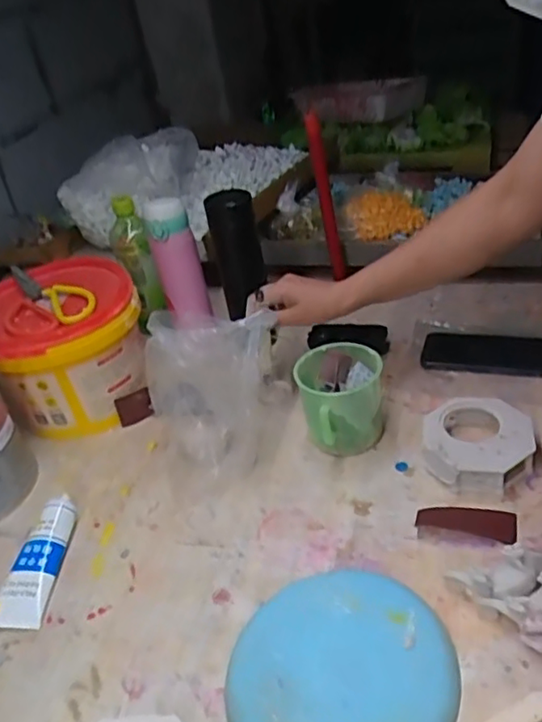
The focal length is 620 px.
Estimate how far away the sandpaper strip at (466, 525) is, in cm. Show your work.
Edges: (417, 511), (517, 530)
Real size ≈ 10.1 cm
Apparent size = √((517 - 417)² + (530 - 511)²) = 102 px
Depth = focal length · real size / apparent size = 620 · 10.1 / 102 = 61.4 cm
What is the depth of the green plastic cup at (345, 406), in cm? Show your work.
Edges: (339, 342), (339, 456)
Real size ≈ 13.2 cm
Apparent size = 456 - 342 = 114 px
Depth = focal length · real size / apparent size = 620 · 13.2 / 114 = 71.8 cm
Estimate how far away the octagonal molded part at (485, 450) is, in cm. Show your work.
Edges: (422, 445), (537, 445)
Real size ≈ 12.6 cm
Apparent size = 537 - 422 = 115 px
Depth = focal length · real size / apparent size = 620 · 12.6 / 115 = 67.9 cm
